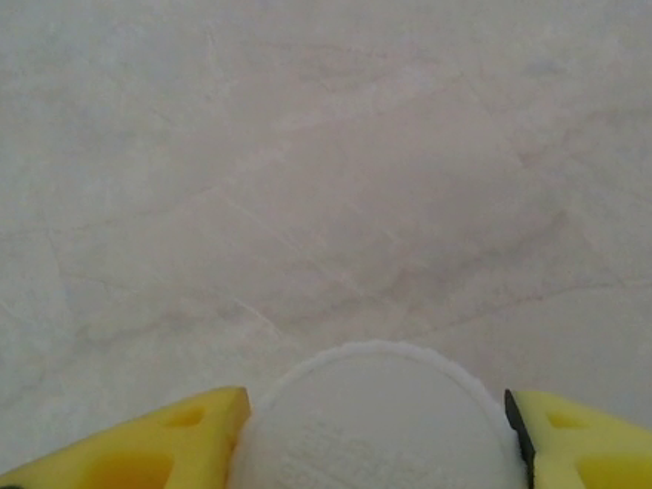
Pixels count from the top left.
1. Tell me how far into the scene the spot at pixel column 61, row 411 sits, measured from the camera.
18.3 centimeters
2. What's the distance to the spot at pixel column 74, row 205 from the camera position?
20.9 centimeters
3. How far from the camera would you say the spot at pixel column 390, row 60 is?
20.0 centimeters
4. Depth to the spot at pixel column 578, row 122, please.
17.7 centimeters
5. Tell me how far into the scene the spot at pixel column 362, row 289 sits, measured from the camera.
17.5 centimeters
6. distance the spot at pixel column 390, row 60 and the spot at pixel column 411, row 228
6.4 centimeters
7. Kindly provide the distance between the spot at pixel column 362, row 289 and the spot at pixel column 578, row 122.
8.6 centimeters
